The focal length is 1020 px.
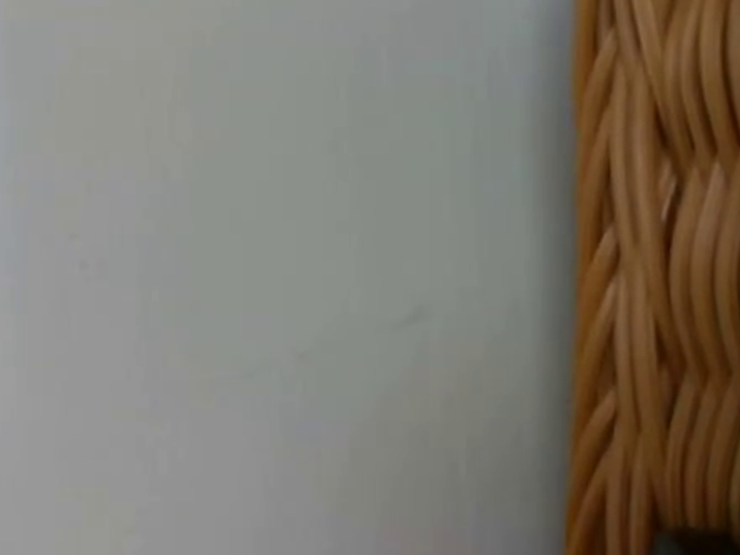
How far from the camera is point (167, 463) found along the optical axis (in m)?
0.14

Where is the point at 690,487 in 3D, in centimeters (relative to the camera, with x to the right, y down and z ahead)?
(4.0, 2.6, 12.6)

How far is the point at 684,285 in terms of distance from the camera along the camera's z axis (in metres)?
0.13

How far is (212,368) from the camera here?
0.15 meters

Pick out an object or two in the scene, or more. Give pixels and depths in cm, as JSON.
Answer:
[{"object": "basket wall", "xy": [710, 306], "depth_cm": 12.7}]

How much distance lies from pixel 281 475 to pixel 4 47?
2.77 inches

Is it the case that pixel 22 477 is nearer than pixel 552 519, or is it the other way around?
pixel 22 477

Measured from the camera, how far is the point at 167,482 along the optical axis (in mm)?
142

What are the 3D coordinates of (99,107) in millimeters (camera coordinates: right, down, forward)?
(-37, -23, 143)

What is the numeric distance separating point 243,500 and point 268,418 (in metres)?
0.01

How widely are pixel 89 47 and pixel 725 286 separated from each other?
90 mm

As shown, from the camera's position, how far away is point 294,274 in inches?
6.17

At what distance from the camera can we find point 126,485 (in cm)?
13.8

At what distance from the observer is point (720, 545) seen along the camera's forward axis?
0.11 metres

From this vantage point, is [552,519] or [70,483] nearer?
[70,483]

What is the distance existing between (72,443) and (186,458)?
0.02 m

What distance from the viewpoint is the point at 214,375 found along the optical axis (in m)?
0.15
